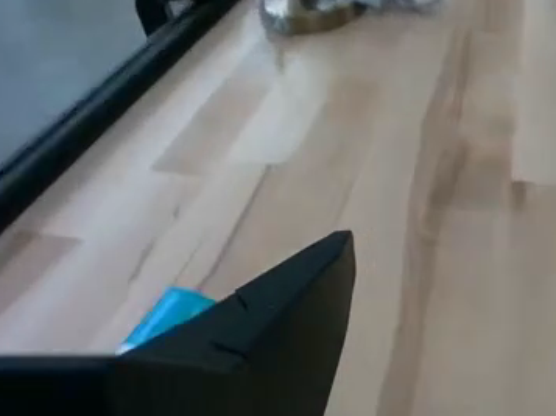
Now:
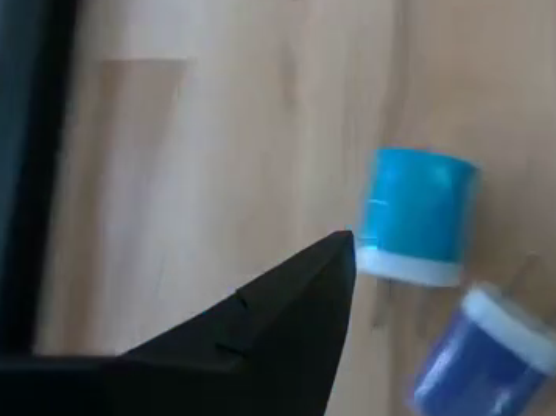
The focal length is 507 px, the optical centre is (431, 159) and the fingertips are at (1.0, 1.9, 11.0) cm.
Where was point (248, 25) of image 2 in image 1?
[134, 226]
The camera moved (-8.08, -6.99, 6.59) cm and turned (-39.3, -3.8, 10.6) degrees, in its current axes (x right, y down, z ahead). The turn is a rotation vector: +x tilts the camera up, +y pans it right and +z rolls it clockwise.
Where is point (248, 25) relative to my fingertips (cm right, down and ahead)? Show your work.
Same point in image 1: (134, 226)
Lens distortion: small
Corrected for the turn = (134, 226) rotated by (39.3, 3.8, -10.6) degrees = (130, -86)
Parallax in x = 130 - 248 = -118 px
Pixels from centre = 130 - 431 = -301 px
Depth = (focal length * move right - pixels from centre * move ahead) / parallax = (507 * (-8.08) - (-301) * 6.59) / (-118) = (-4096.56 - (-1983.59)) / (-118) = -2112.97 / (-118) = 17.9 cm
Right of the camera = (x - centre x) * depth / focal length = (248 - 431) * 17.9 / 507 = -6.5 cm
Down from the camera = (y - centre y) * depth / focal length = (25 - 159) * 17.9 / 507 = -4.7 cm
From the fingertips = (right, down, depth) - fingertips = (-6.5, -4.7, 17.9) - (1.0, 1.9, 11.0) = (-7.5, -6.6, 6.9) cm
Would closing now pinch that exact spot? no
